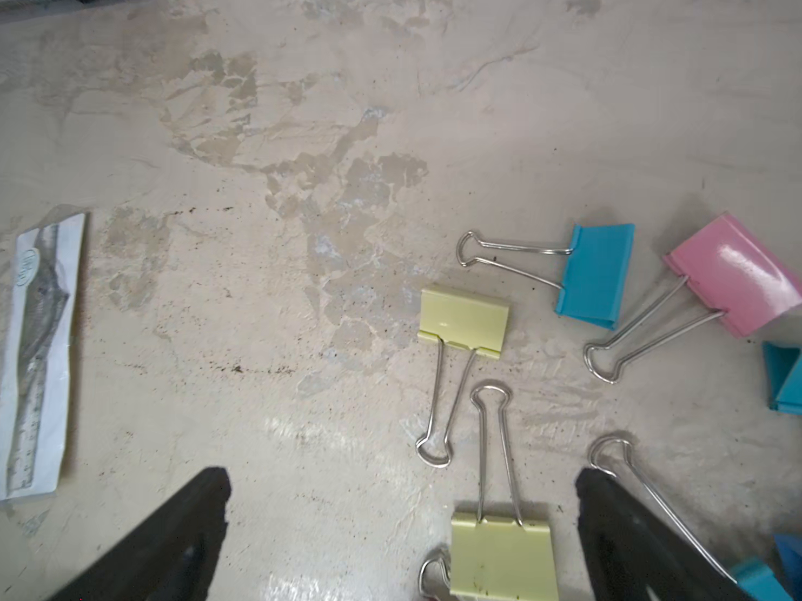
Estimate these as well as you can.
How much further along its pointing direction must the tool tip go to reach the level of the yellow clip, in metres? Round it.
0.04
The yellow clip is on the left or the right of the end effector?
right
What's the vertical misalignment between the gripper heading and the yellow clip, seen in the wrist cam, in metres? Round it. Count down as positive.
0.11
